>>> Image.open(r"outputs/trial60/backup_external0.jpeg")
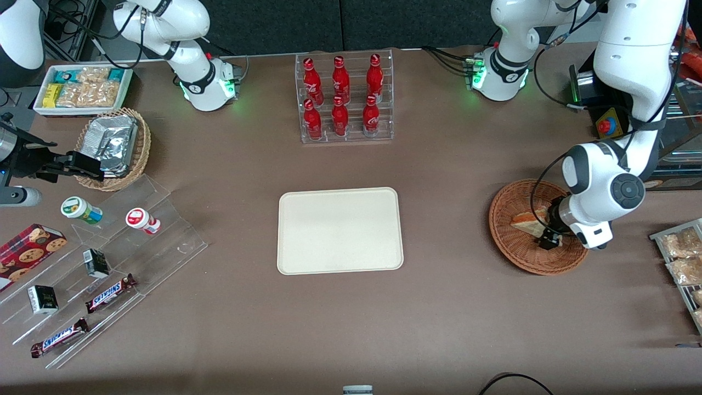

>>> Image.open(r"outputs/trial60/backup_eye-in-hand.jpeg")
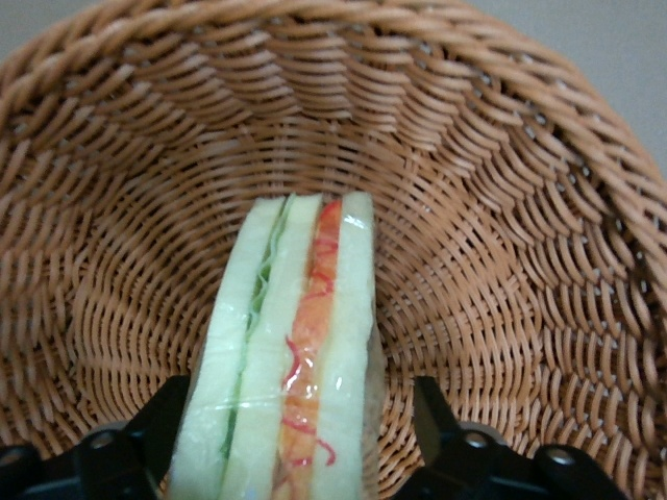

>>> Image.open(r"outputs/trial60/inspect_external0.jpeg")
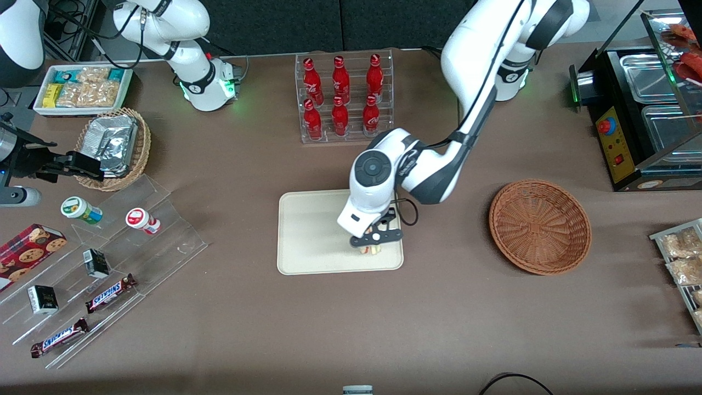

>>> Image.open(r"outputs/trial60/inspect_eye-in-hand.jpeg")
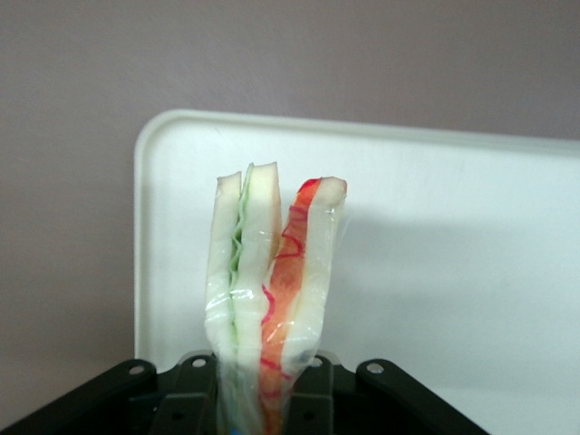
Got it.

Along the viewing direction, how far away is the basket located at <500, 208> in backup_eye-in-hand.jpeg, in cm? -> 15.9
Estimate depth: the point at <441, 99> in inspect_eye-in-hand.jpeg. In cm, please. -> 25.0
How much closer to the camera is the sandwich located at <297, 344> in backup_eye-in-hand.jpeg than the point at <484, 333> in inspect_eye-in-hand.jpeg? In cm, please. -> 16.2
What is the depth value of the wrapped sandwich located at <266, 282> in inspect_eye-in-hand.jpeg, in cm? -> 13.0
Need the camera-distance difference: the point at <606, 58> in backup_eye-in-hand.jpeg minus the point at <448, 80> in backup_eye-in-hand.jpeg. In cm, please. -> 3.5
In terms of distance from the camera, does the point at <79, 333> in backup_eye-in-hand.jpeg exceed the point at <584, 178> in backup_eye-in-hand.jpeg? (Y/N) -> Y
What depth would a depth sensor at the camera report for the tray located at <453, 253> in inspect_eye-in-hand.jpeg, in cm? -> 26.8
